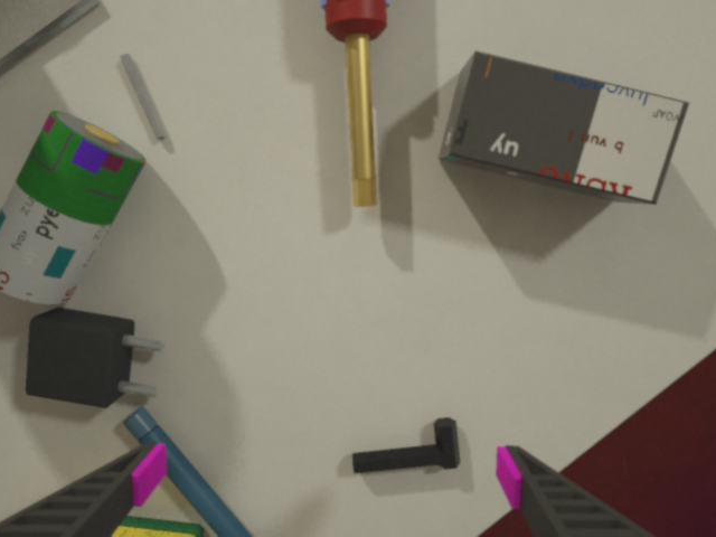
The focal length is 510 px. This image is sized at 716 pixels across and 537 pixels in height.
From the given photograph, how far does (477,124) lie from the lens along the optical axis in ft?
0.54

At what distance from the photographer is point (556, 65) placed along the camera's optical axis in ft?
0.62

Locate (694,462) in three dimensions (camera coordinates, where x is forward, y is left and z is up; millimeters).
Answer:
(1025, -673, -388)

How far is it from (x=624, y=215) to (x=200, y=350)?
0.576 ft

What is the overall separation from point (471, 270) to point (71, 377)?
6.21 inches

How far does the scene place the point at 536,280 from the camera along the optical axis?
0.20 metres

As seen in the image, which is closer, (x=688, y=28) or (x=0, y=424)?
(x=688, y=28)

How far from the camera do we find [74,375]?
0.19 m

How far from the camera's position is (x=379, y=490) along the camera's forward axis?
21.8cm

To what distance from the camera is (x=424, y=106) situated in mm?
193

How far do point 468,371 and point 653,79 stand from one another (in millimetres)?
130

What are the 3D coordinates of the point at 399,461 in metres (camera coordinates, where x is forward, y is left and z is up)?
(0.207, -0.017, -0.078)

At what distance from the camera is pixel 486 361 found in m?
0.21

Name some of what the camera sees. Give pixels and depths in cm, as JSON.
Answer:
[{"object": "screwdriver", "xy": [356, 35], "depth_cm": 17.4}, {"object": "pen", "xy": [186, 477], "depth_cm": 21.0}, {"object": "plug", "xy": [84, 357], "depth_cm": 19.2}, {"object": "hex key", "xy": [415, 454], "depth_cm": 20.7}, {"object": "box", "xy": [562, 130], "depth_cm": 16.2}, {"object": "battery", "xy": [58, 210], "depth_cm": 17.1}]

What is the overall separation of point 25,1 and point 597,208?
22.8 cm

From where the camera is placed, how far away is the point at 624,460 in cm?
102.9
